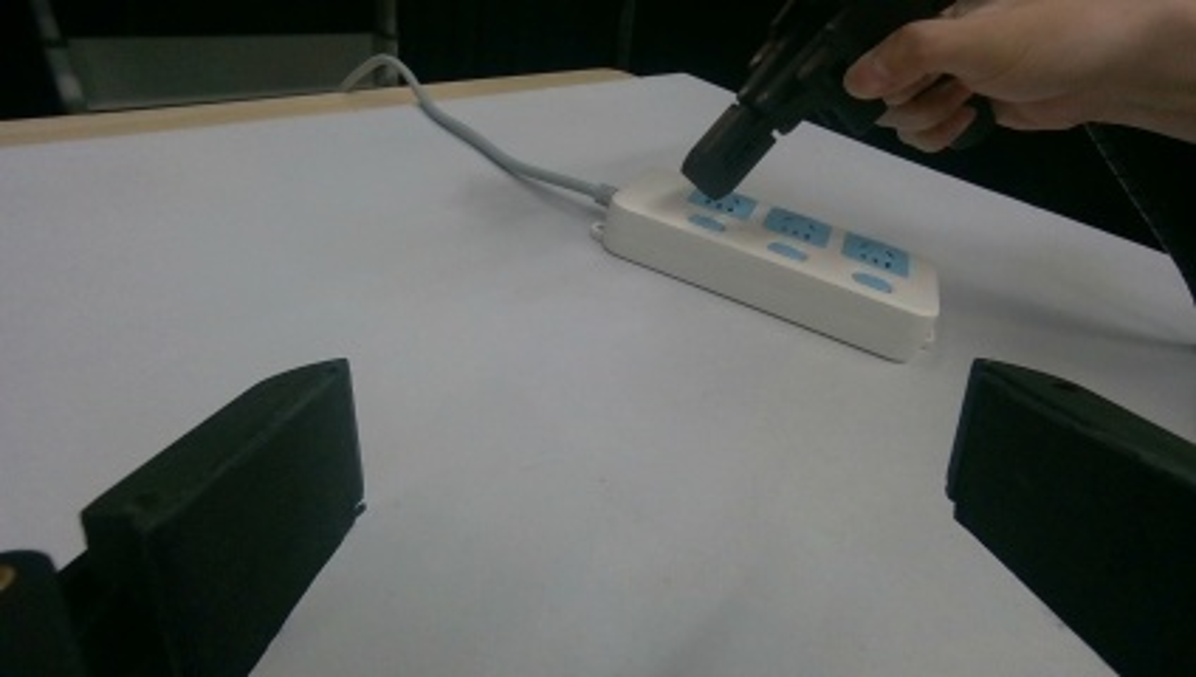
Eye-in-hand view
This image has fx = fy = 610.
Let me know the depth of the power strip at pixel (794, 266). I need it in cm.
28.9 cm
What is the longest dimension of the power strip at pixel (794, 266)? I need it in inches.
6.4 in
